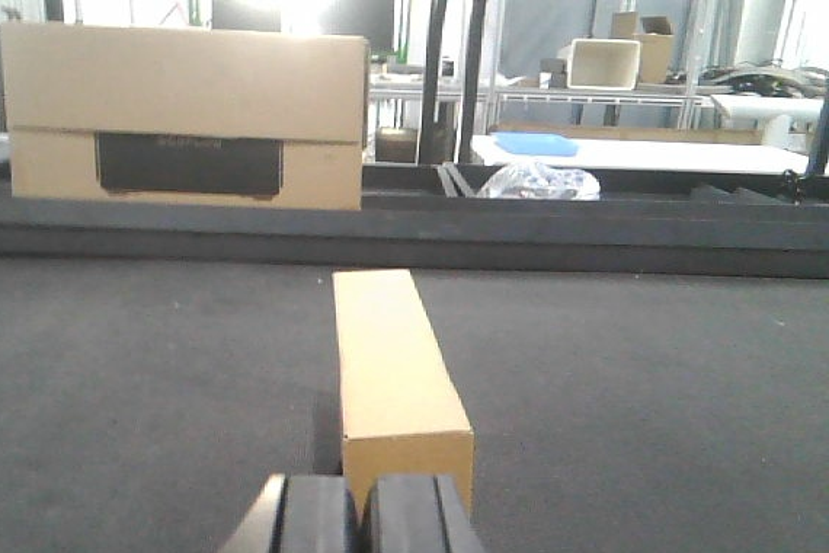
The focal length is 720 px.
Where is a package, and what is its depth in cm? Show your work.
Location: (396, 364)
Edge pixels: (340, 393), (455, 387)
Size in pixels = √((455 - 340)² + (393 - 387)²) = 115 px
Physical size ≈ 5.5 cm
Distance from the camera = focal length × physical size / size in pixels = 720 × 5.5 / 115 = 34.4 cm
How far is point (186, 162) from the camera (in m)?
0.975
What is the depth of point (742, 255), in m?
1.014
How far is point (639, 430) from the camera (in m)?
0.608
